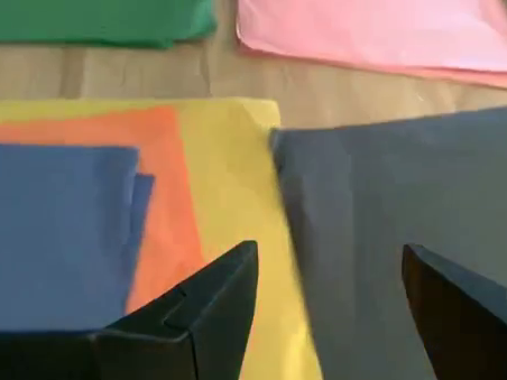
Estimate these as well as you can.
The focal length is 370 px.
Right now, the dark grey sheet located at <445, 218> is 19.0 cm from the gripper tips.
The Euclidean distance from the gripper fingertips to the orange sheet located at <158, 206> is 15.0 cm.
